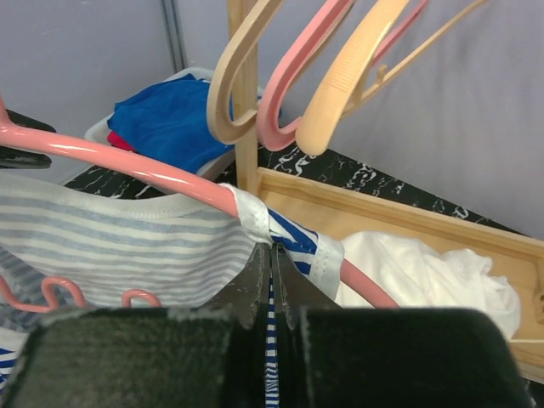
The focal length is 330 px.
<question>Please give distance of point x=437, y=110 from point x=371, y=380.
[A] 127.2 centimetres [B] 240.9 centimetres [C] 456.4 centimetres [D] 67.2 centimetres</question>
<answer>D</answer>
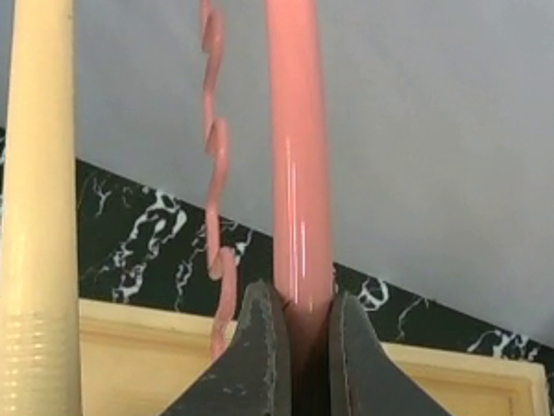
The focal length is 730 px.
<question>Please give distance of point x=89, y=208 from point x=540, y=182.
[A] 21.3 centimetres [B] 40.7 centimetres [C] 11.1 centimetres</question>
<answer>B</answer>
